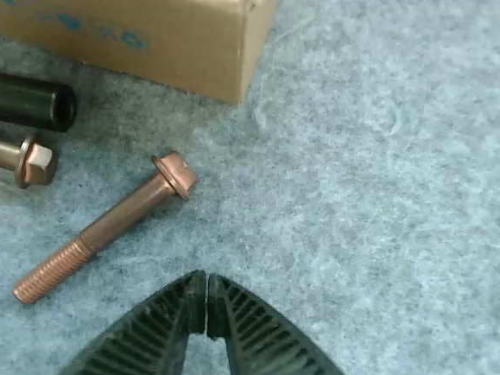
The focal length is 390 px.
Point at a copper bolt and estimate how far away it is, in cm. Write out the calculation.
Location: (174, 177)
Edge pixels: (41, 297), (185, 163)
Size in the image = sqrt((185 - 41)^2 + (297 - 163)^2) = 197 px
Real size: about 7.0 cm
Distance = focal length * real size / size in the image = 390 * 7.0 / 197 = 13.9 cm
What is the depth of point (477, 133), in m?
0.15
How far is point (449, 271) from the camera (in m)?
0.14
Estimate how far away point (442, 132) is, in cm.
15.4
